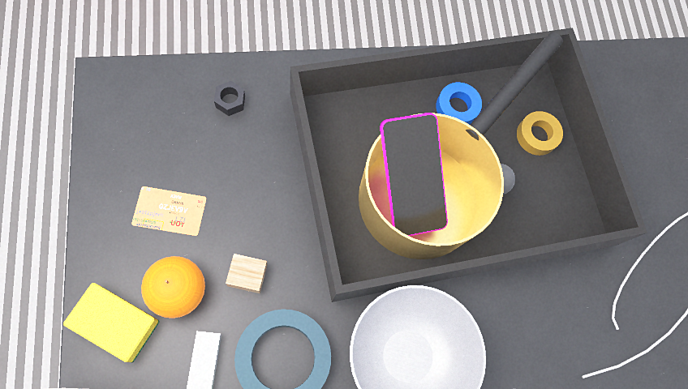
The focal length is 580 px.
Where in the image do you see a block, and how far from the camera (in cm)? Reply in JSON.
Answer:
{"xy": [247, 273], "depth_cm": 71.9}

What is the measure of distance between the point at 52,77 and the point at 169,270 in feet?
3.64

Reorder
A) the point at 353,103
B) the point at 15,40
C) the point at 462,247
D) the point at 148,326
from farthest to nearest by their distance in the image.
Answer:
the point at 15,40
the point at 353,103
the point at 462,247
the point at 148,326

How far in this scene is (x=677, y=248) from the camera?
0.81m

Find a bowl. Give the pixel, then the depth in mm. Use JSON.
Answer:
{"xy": [417, 343], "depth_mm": 732}

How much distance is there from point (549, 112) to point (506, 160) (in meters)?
0.11

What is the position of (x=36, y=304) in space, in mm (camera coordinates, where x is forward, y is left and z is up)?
(1360, 720, -258)

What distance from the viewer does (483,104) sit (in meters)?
0.84

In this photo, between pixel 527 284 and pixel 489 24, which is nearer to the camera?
pixel 527 284

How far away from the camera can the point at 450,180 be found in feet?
2.62

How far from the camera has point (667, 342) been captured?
765 millimetres

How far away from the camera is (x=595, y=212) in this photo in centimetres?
80.8

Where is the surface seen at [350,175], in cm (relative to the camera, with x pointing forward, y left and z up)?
(79.3, -0.9, 2.6)

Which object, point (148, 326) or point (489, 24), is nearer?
point (148, 326)

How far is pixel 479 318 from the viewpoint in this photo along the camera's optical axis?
2.468 ft

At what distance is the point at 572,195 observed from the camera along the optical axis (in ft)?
2.67

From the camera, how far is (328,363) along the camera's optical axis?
0.70m

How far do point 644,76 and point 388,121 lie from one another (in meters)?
0.46

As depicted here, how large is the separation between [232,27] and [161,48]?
20.1 cm
